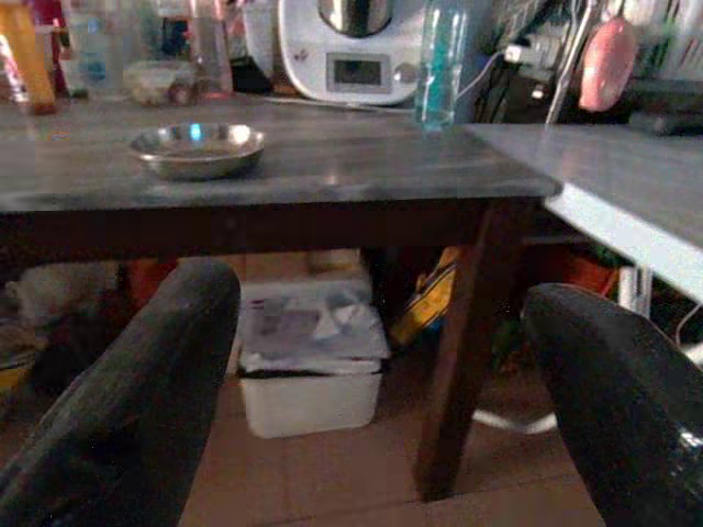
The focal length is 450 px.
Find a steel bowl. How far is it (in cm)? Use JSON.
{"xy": [189, 161], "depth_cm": 45.0}
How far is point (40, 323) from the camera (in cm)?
97.8
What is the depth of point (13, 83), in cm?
64.8
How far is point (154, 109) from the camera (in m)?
0.75
